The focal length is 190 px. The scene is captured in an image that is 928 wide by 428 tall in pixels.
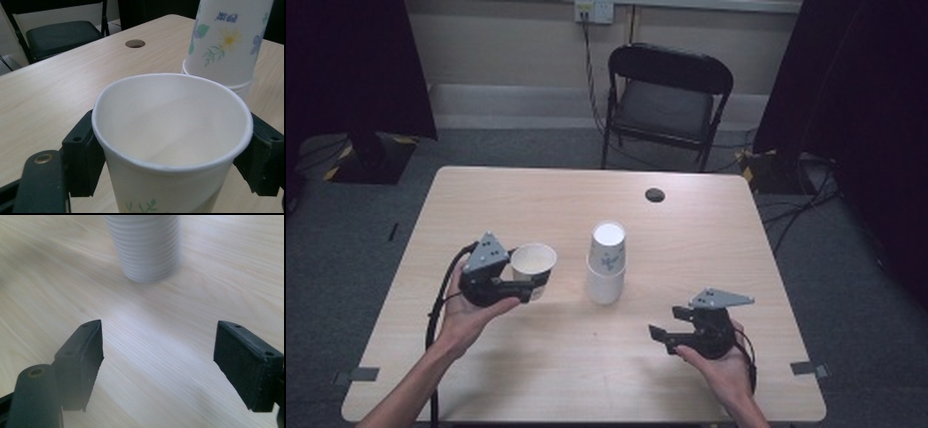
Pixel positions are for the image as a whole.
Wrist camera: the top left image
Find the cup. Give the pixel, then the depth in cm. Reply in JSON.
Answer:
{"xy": [173, 133], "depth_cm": 11.3}

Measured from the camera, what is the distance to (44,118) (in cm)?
29.0

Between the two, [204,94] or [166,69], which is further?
[166,69]

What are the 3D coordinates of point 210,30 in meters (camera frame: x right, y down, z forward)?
(0.056, -0.062, 0.154)

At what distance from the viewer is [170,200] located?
0.062 m

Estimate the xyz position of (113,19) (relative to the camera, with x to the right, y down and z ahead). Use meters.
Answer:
(-0.269, -0.820, 1.809)

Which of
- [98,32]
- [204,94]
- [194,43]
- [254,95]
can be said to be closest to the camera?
[204,94]

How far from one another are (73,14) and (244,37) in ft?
5.313

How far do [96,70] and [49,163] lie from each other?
339 mm

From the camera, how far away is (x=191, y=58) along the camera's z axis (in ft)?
0.597

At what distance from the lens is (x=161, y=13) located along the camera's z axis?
1.285 metres

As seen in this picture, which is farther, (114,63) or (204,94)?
(114,63)

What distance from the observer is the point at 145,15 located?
142.5 cm

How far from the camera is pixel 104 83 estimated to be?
13.85 inches

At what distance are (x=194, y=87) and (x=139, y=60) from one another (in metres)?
0.333

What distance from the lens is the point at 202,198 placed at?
64 millimetres

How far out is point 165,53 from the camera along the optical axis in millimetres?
434

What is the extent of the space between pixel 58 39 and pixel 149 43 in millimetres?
778
